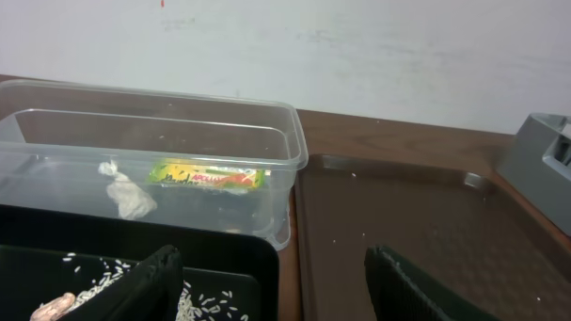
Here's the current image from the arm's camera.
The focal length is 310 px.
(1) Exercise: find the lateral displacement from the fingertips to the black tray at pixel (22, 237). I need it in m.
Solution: left by 0.22 m
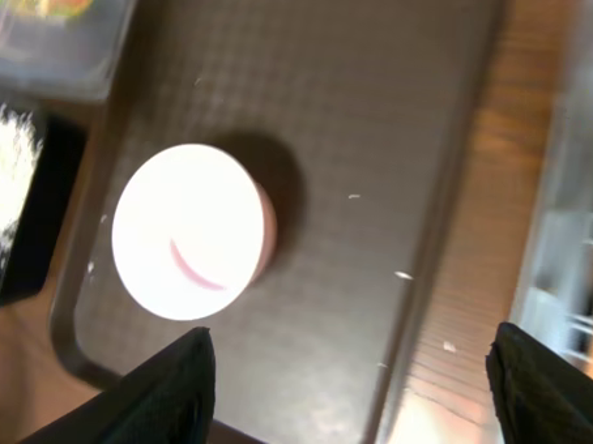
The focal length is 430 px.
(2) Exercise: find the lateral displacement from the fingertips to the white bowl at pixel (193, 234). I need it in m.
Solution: left by 0.12 m
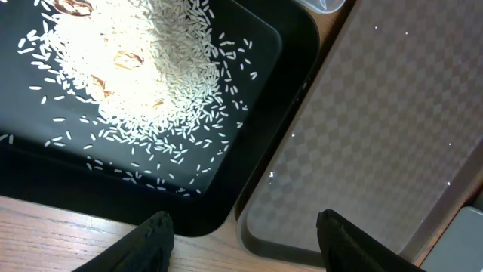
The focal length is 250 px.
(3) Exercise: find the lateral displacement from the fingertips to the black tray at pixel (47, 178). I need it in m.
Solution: left by 0.14 m
